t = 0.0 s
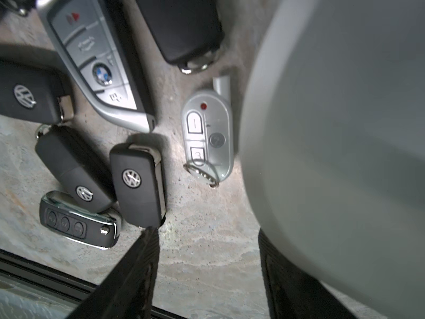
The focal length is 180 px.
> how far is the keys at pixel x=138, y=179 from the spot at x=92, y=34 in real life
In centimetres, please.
8.0
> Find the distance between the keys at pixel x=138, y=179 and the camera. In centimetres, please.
12.1
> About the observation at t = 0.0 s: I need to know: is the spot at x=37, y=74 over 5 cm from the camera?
yes
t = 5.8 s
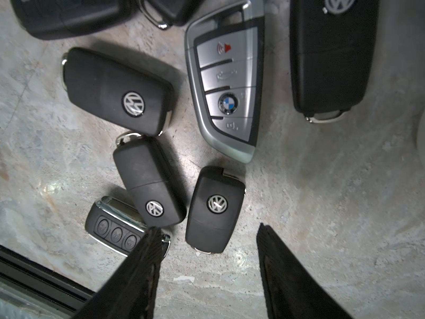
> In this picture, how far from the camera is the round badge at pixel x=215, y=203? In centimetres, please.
12.0
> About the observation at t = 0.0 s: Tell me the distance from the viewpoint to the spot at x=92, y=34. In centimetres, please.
8.8
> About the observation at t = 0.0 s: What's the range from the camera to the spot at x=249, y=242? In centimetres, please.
14.2
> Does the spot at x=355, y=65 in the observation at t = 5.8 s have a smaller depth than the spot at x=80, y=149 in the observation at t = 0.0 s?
yes
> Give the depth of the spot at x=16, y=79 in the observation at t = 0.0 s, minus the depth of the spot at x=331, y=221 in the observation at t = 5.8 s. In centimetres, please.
-3.1
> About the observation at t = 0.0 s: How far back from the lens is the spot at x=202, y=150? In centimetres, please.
11.1
